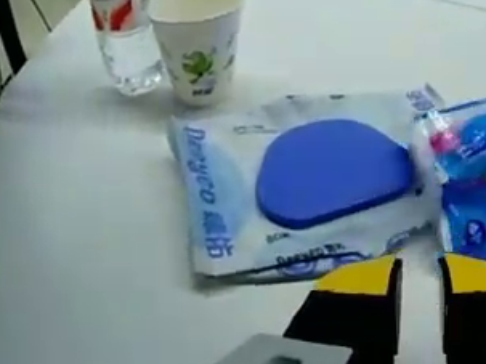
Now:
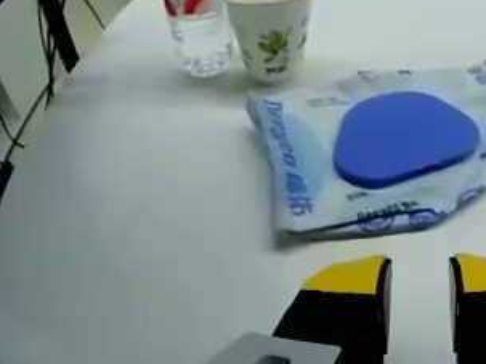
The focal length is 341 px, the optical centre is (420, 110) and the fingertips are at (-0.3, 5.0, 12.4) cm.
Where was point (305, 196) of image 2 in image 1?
[224, 236]
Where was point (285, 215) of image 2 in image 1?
[202, 257]
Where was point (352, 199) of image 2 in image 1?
[273, 241]
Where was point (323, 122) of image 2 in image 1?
[247, 153]
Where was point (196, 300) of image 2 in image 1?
[123, 339]
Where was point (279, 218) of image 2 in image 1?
[196, 261]
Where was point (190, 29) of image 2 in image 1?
[118, 45]
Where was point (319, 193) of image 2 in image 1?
[240, 233]
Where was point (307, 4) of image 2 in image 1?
[235, 20]
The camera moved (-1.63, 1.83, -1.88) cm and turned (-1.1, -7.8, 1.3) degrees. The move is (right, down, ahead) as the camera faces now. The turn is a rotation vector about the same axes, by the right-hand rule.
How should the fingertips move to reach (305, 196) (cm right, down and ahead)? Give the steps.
In image 1: (224, 236)
Lens distortion: too large to triangulate
Depth by eye ≈ 19.1 cm
Right of the camera ≈ -6.9 cm
Down from the camera ≈ 5.1 cm
Offset = (right, down, depth) - fingertips = (-6.9, 5.1, 19.1) - (-0.3, 5.0, 12.4) = (-6.6, 0.1, 6.7) cm
Between the fingers? no
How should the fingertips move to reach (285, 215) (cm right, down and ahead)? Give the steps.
In image 1: (202, 257)
Lens distortion: too large to triangulate
Depth by eye ≈ 17.3 cm
Right of the camera ≈ -7.5 cm
Down from the camera ≈ 5.8 cm
Offset = (right, down, depth) - fingertips = (-7.5, 5.8, 17.3) - (-0.3, 5.0, 12.4) = (-7.2, 0.8, 4.9) cm
Between the fingers? no
